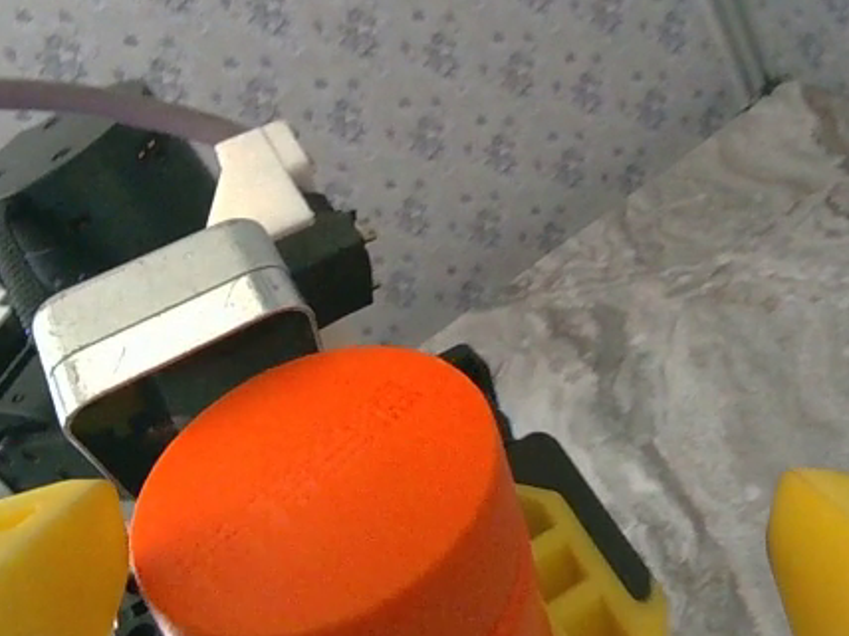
> Sideways move to line up with the orange bottle at (332, 543), please. (in cm)
Left 1.3 cm
